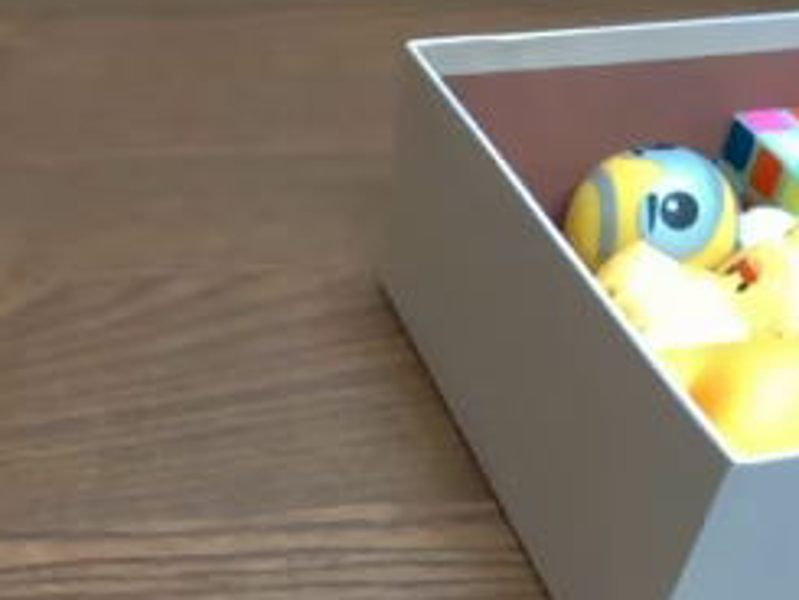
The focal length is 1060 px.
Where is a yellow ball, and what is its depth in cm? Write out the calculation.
Location: (653, 200)
Opposite edges: (572, 208), (738, 208)
Size in the image = 738 − 572 = 166 px
Physical size ≈ 5.3 cm
Distance from the camera = focal length × physical size / size in the image = 1060 × 5.3 / 166 = 33.8 cm
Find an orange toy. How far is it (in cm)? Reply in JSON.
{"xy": [797, 396], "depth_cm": 25.9}
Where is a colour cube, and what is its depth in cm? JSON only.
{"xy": [797, 151], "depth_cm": 35.8}
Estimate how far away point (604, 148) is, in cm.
37.1
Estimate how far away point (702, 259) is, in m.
0.345
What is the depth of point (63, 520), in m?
0.301
